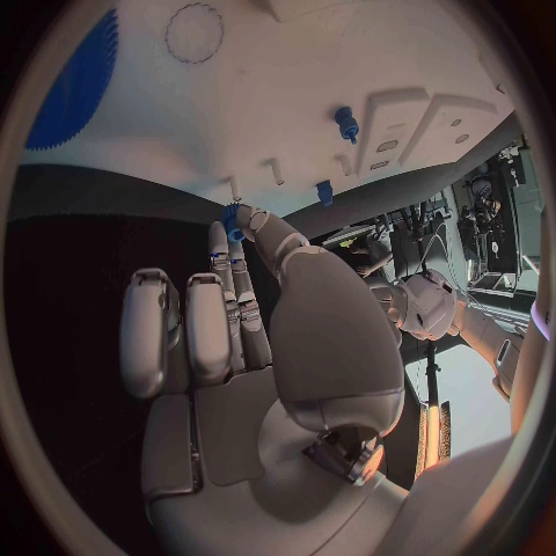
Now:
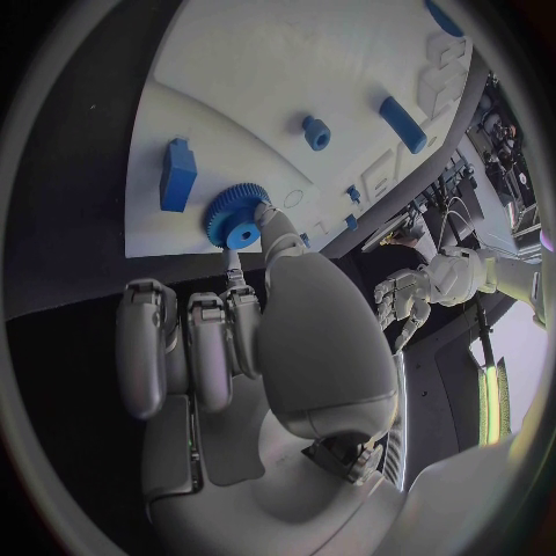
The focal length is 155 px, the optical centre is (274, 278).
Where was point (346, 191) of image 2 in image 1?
[334, 116]
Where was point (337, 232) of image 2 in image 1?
[300, 202]
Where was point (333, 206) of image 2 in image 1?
[302, 136]
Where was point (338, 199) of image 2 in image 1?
[315, 126]
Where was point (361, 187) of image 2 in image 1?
[359, 131]
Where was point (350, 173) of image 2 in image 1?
[354, 67]
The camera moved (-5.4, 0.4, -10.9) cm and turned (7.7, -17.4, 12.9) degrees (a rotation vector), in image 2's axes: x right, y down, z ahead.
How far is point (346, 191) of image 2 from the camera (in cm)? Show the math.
Same point in image 1: (334, 116)
Lens distortion: too large to triangulate
Estimated depth ≈ 19.4 cm
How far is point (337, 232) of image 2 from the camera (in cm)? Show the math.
Same point in image 1: (300, 202)
Lens distortion: too large to triangulate
Estimated depth ≈ 34.0 cm
